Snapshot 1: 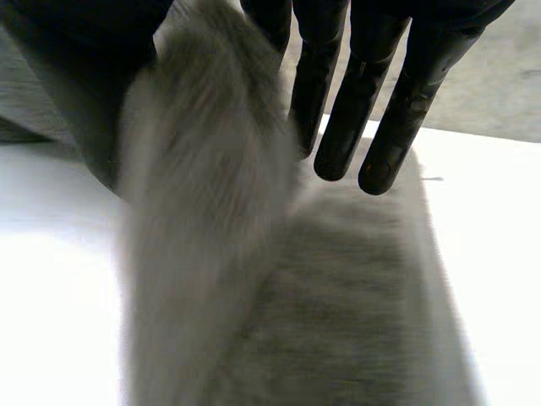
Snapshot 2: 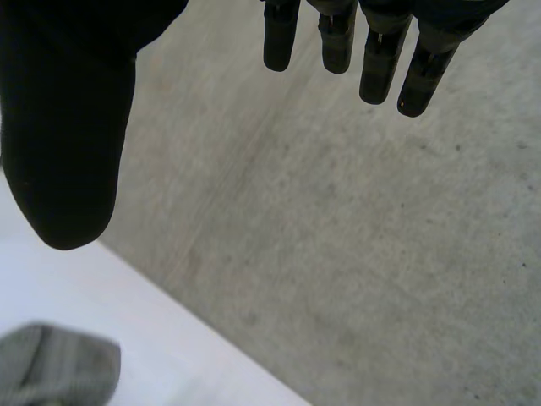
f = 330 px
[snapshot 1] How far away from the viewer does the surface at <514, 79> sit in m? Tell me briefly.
0.542 meters.
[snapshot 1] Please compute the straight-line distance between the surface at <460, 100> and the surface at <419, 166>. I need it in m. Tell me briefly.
It comes to 0.221 meters.
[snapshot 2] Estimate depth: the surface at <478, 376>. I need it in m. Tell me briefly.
0.622 meters, roughly.
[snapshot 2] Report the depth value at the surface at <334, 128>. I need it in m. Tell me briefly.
0.696 meters, roughly.
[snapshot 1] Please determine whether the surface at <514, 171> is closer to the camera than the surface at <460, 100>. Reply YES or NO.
YES.
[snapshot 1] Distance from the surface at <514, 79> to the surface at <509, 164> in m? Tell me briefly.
They're about 0.172 meters apart.
